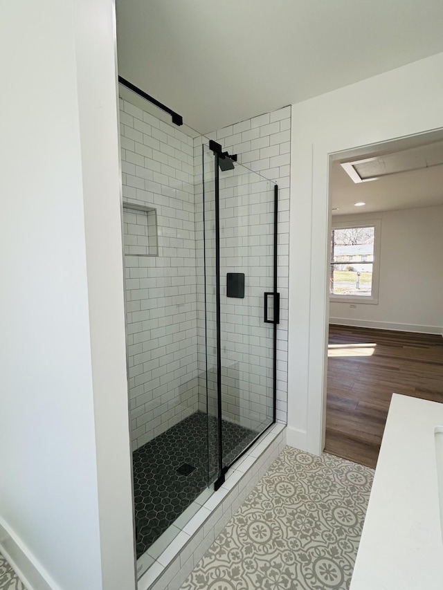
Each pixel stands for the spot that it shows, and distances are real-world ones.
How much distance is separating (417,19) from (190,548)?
2705mm

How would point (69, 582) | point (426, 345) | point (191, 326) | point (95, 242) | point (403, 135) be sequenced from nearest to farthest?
point (95, 242)
point (69, 582)
point (403, 135)
point (191, 326)
point (426, 345)

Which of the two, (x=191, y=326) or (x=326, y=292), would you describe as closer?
(x=326, y=292)

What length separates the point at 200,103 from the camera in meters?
2.02

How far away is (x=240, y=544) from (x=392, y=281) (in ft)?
19.8

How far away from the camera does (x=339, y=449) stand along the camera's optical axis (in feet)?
7.30

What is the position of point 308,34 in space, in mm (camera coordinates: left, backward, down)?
(-435, -1396, -1302)

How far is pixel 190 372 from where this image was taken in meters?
2.56

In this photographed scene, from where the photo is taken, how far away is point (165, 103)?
2.02m

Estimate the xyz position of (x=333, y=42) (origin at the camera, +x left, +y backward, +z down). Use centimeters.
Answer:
(-58, -144, -131)

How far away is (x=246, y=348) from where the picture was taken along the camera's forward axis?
7.46 feet

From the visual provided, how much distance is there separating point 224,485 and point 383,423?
1.77m

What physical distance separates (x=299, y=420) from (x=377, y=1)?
2481 millimetres

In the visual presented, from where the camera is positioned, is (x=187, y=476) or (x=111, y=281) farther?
(x=187, y=476)

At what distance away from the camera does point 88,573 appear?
967mm

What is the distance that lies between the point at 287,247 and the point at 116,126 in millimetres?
1542

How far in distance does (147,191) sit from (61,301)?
1521 mm

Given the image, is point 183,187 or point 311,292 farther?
point 183,187

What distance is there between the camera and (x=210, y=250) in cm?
182

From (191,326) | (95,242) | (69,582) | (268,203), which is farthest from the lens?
(191,326)

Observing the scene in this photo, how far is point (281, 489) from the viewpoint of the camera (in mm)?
1838

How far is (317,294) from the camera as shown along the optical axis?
6.71ft

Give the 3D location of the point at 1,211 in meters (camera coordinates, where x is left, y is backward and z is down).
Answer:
(0.92, -1.16, -0.35)
